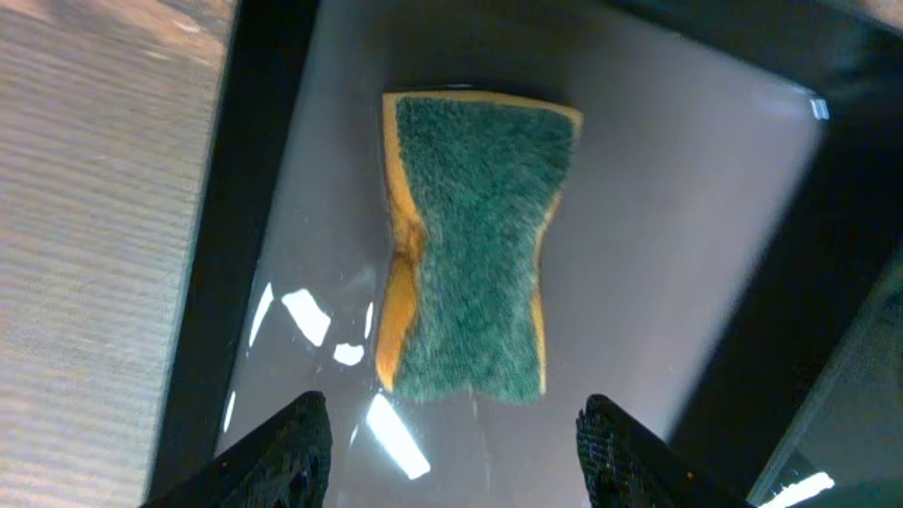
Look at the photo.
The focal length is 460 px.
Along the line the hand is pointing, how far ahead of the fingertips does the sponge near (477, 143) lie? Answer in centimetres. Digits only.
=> 5.1
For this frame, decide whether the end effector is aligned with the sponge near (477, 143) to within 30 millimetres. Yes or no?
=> no
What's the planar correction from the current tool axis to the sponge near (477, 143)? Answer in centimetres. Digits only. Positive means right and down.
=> [0.7, -4.5]
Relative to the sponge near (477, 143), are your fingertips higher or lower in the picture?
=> lower
